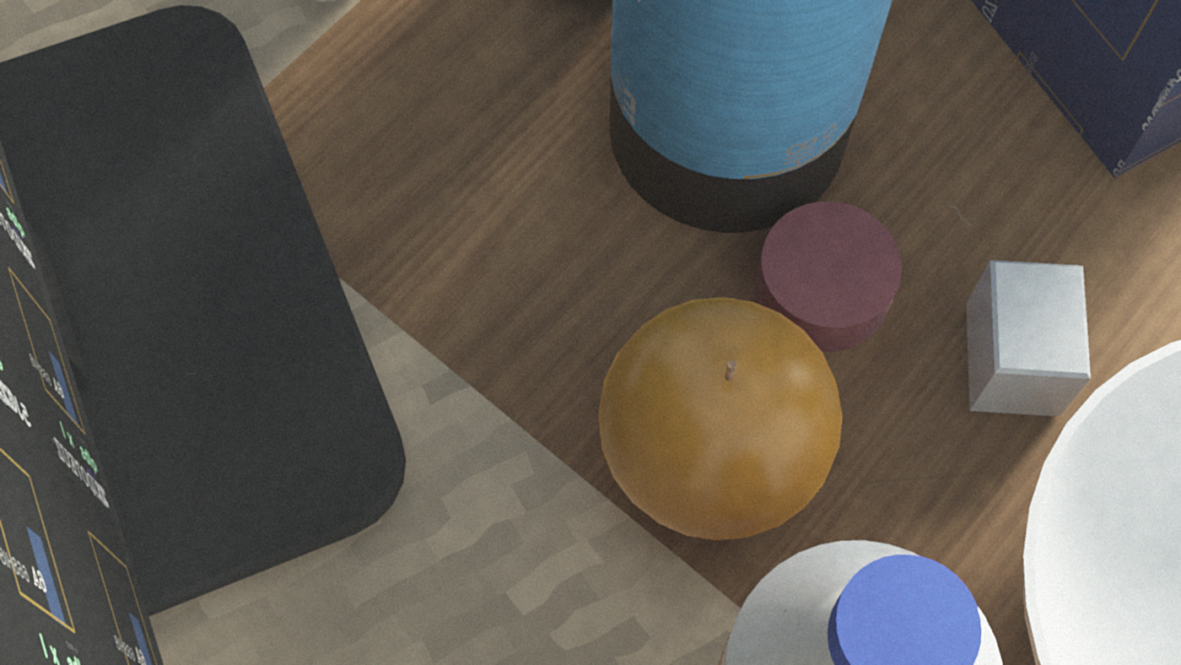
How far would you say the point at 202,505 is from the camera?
0.50 metres

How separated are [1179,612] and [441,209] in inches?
11.22

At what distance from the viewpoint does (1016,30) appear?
57.4 cm

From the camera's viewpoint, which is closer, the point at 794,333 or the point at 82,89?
the point at 794,333

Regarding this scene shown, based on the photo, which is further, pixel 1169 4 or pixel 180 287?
pixel 180 287

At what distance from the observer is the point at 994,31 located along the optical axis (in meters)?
0.59

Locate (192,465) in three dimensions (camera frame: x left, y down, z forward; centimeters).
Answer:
(13.1, 4.4, 50.8)

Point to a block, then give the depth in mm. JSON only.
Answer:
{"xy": [1027, 338], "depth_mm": 496}

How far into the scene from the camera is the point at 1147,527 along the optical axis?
1.653ft

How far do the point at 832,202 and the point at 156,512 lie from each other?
250 mm

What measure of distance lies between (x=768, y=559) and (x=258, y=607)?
6.57 inches

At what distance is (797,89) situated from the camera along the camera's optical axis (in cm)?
46.8

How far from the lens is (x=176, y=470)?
19.96 inches

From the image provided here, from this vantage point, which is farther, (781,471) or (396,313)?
(396,313)

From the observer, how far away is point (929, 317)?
1.773 ft

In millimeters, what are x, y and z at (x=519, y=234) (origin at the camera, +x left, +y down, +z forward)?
(26, -35, 553)

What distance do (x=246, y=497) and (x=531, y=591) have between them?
0.10 metres

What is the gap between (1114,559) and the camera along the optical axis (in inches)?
19.65
